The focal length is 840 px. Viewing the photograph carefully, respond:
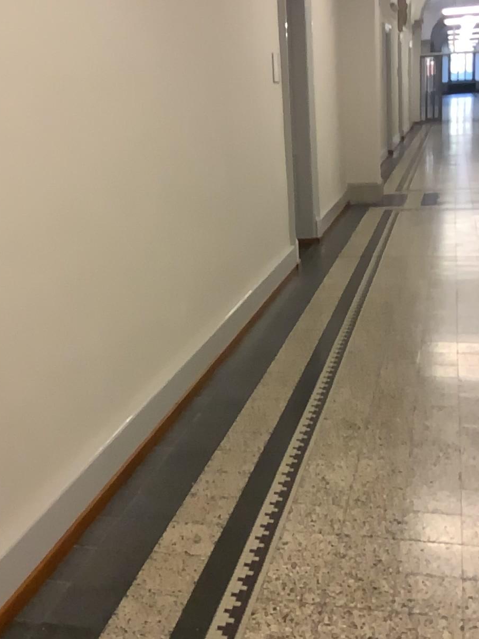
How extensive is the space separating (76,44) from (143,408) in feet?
5.06

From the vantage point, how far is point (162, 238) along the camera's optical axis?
3.94 m

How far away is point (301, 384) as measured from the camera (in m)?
4.30

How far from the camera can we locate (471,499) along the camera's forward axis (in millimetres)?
3066

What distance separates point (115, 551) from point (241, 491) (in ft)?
1.92

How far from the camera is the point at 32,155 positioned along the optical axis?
2.70 meters

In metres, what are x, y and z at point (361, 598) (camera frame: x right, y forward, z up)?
(0.36, 2.53, -0.83)

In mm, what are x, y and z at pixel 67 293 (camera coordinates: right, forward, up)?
(-609, 2973, 92)

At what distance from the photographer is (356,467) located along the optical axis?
11.1ft

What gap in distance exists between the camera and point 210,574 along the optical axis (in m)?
2.70

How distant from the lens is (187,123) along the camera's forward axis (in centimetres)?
426

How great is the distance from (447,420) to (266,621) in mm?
1636

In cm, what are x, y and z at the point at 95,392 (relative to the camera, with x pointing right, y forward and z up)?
(-55, 325, -28)

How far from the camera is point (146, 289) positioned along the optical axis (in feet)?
12.3

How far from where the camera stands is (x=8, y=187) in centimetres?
256
